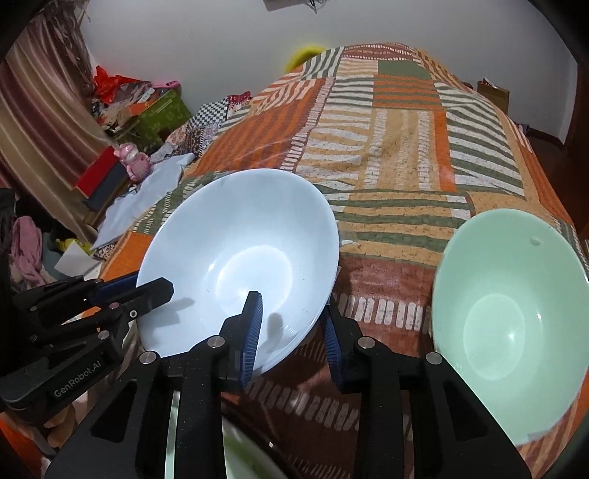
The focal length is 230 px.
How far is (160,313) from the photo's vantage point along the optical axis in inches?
5.65

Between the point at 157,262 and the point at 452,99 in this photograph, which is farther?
the point at 452,99

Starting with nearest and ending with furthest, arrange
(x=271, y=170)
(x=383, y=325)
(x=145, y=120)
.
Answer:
(x=383, y=325)
(x=271, y=170)
(x=145, y=120)

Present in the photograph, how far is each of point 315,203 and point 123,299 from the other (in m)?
0.134

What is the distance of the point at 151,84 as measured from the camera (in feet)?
3.998

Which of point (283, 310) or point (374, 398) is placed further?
point (283, 310)

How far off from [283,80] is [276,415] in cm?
62.2

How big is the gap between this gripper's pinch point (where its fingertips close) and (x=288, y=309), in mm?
13

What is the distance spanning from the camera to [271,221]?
0.167 meters

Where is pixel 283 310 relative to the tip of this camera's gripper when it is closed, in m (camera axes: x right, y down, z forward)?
(-0.004, 0.005, 0.013)

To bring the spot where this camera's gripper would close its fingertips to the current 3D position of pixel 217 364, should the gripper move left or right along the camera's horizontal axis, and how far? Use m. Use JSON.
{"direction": "left", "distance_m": 0.025}

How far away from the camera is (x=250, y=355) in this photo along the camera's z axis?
0.258 ft

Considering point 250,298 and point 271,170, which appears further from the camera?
point 271,170

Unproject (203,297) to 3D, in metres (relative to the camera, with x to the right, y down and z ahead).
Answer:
(-0.066, 0.041, 0.166)

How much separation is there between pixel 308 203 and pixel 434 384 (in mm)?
115

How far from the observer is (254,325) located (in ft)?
0.302

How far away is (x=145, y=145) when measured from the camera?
1202 millimetres

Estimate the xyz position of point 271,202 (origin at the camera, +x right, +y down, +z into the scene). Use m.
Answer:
(-0.012, -0.030, 0.163)

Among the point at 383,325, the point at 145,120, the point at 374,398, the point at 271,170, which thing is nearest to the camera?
the point at 374,398

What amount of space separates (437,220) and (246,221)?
0.156m

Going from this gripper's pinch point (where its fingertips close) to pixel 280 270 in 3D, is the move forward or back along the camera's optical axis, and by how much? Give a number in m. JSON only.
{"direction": "forward", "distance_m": 0.029}

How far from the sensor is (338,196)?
0.225 meters

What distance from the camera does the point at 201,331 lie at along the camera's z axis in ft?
0.488

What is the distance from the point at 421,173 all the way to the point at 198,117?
3.106 feet

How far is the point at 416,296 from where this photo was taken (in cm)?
12.9

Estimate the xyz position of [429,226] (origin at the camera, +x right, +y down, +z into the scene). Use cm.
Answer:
(11.2, -1.4, 15.5)

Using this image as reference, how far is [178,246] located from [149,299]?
0.055m
